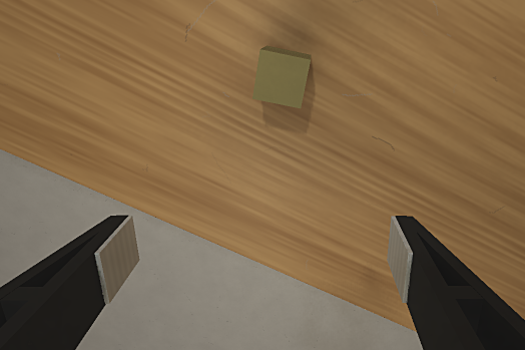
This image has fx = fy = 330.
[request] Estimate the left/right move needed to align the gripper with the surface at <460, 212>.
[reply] Right by 0.118 meters.
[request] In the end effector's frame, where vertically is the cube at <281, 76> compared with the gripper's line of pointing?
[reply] Up by 0.029 meters.
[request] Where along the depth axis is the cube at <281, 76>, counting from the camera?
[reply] Roughly 0.175 meters.
